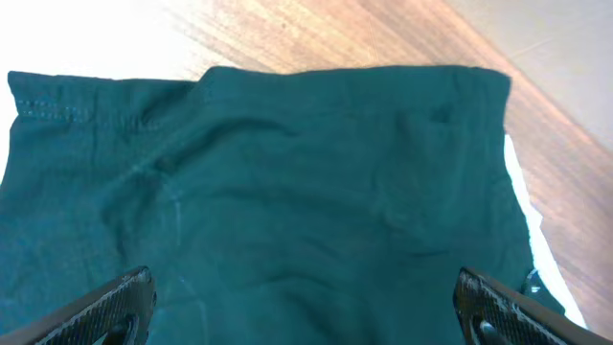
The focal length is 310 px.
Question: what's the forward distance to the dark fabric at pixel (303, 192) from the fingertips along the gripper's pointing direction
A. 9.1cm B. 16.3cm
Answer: B

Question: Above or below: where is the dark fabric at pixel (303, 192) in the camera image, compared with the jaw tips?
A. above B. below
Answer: A

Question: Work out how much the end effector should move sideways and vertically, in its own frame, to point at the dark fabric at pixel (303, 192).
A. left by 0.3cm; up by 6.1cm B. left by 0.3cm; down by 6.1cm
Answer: B

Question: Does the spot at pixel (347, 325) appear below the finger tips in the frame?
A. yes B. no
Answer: A

